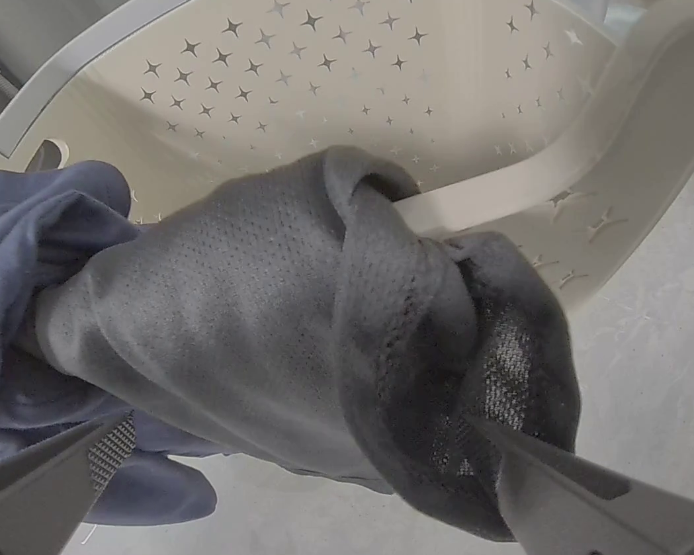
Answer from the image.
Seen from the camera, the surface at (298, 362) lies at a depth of 3 in.
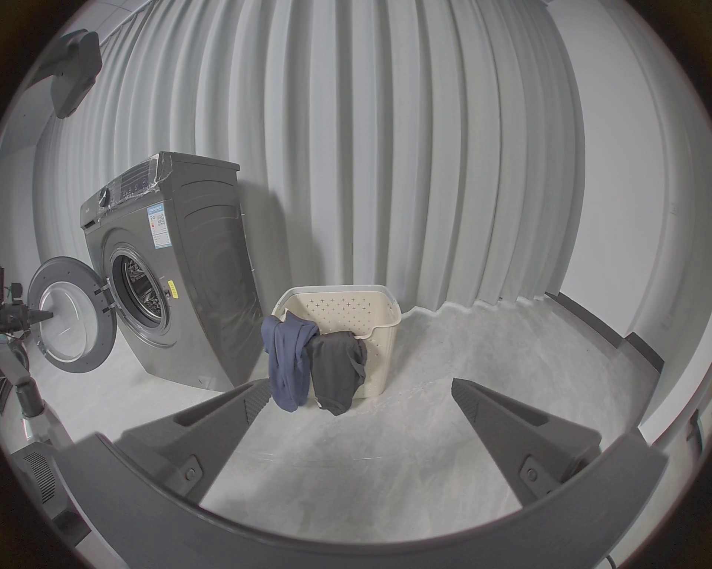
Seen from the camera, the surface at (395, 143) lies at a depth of 31 in.
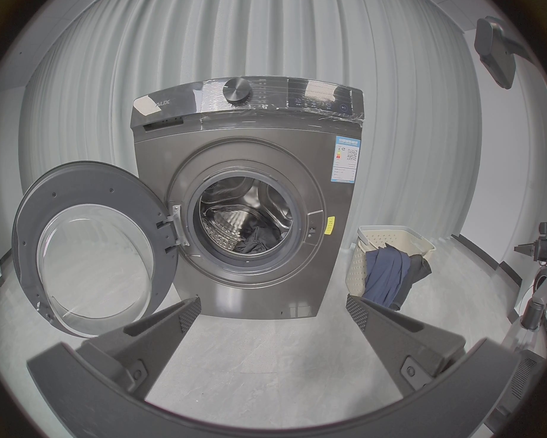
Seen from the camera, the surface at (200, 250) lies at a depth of 17 in.
